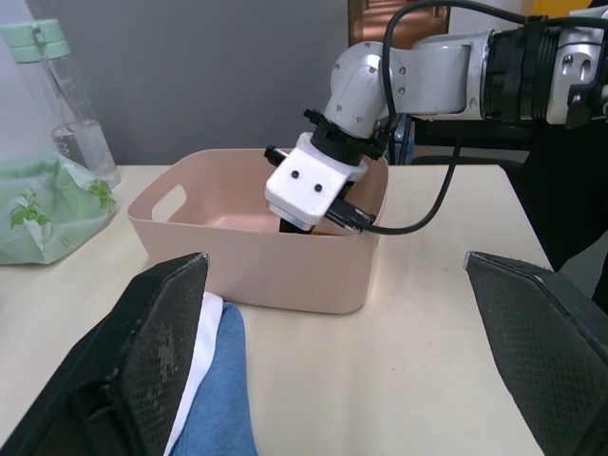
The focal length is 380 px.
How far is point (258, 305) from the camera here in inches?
13.77

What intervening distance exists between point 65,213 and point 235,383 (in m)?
0.337

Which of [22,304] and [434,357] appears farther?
[22,304]

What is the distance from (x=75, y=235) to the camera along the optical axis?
474 millimetres

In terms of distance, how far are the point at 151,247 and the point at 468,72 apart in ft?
0.966

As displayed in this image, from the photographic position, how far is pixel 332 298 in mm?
323

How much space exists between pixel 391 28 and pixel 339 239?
0.489 feet

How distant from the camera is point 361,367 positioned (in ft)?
0.955

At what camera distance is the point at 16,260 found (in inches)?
17.77

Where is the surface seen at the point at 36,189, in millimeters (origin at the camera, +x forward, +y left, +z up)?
(469, 333, 45)

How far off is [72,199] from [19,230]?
7.3 cm

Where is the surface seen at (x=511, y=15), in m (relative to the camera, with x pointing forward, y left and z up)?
(0.253, -0.142, 0.142)

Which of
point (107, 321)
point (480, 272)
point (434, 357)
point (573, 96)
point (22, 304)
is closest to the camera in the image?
point (107, 321)

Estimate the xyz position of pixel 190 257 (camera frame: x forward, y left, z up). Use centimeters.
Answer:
(9.1, 2.7, -0.8)

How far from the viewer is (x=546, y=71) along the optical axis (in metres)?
0.234

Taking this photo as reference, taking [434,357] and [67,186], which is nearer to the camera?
[434,357]

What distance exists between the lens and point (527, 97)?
24.5 centimetres

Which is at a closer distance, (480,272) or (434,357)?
(480,272)

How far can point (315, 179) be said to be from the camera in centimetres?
26.9

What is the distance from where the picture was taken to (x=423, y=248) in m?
0.402

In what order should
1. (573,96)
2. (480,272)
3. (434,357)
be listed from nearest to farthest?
(480,272), (573,96), (434,357)

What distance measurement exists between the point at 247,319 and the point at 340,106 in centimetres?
20.2

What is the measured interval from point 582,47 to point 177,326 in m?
0.271
